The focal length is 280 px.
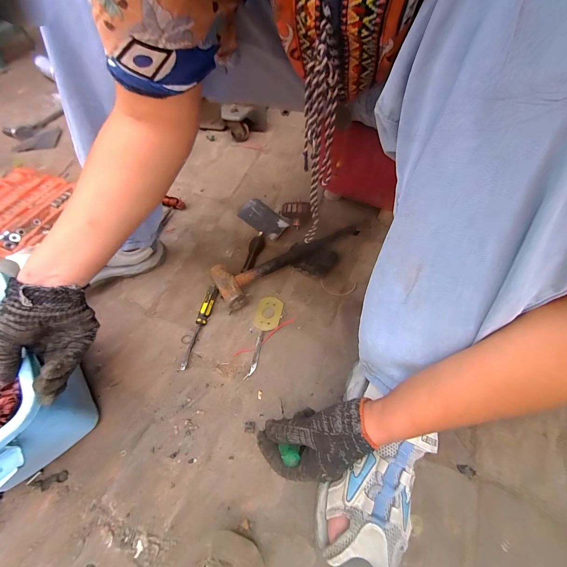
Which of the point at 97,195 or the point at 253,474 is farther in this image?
the point at 253,474

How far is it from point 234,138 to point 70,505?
902mm

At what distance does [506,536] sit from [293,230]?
593 mm

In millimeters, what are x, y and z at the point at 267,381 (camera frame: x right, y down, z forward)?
(-26, 165, 466)

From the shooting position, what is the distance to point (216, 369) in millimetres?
486

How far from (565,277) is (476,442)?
1.086 ft

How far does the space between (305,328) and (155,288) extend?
12.69 inches

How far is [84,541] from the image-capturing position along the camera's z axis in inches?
14.35

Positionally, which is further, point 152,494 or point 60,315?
point 152,494

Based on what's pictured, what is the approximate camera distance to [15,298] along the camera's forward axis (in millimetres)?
289

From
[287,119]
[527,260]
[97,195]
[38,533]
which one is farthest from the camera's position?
[287,119]

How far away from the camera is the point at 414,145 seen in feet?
0.62

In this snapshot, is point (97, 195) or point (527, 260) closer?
point (527, 260)

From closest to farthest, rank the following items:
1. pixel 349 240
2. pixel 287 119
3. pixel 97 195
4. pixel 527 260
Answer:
pixel 527 260, pixel 97 195, pixel 349 240, pixel 287 119

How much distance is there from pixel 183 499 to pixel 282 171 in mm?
748

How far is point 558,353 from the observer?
0.630 ft

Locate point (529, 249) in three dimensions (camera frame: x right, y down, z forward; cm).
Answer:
(14.8, -2.1, 16.6)

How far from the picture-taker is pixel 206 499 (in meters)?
0.39

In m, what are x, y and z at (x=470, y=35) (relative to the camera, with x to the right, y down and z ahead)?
(0.089, -0.118, 0.131)

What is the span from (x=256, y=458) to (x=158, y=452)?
151 mm

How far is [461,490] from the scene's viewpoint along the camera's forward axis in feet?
1.23

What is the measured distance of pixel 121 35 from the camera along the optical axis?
8.50 inches

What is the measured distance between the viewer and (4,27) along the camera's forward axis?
1.19 meters
